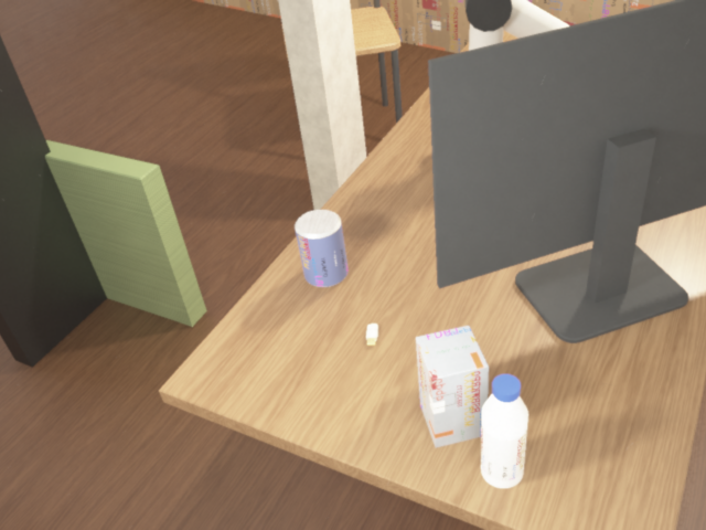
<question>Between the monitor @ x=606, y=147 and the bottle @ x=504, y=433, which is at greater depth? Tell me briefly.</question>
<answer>My answer is the monitor.</answer>
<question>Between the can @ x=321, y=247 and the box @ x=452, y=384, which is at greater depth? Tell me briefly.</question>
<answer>My answer is the can.</answer>
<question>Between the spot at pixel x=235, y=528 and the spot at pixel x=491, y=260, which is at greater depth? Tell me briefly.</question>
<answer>My answer is the spot at pixel x=235, y=528.</answer>
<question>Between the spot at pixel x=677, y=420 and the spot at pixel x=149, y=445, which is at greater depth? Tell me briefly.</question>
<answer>My answer is the spot at pixel x=149, y=445.</answer>
